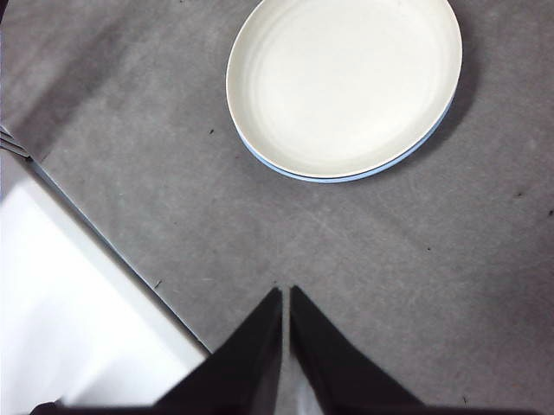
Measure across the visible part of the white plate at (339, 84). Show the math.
True size ~ 19.7 cm
Edges: (227, 90), (454, 90)
Apparent size = 454 - 227 = 227 px
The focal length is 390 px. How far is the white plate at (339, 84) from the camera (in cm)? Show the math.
Distance = focal length * true size / apparent size = 390 * 19.7 / 227 = 33.8 cm
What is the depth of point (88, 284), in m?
0.383
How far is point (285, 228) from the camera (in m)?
0.344
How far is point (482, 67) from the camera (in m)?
0.329
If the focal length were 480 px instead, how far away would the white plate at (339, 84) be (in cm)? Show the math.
Distance = focal length * true size / apparent size = 480 * 19.7 / 227 = 41.7 cm
